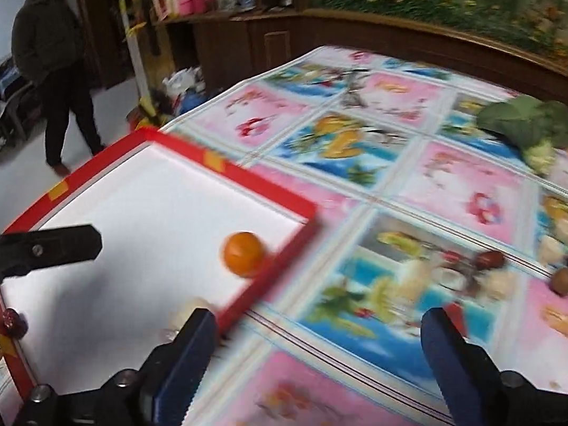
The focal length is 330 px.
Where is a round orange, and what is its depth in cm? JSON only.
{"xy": [242, 253], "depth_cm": 21.0}
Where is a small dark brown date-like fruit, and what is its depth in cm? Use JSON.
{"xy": [493, 258], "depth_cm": 21.7}
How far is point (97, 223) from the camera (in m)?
0.255
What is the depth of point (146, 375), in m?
0.072
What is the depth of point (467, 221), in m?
0.260
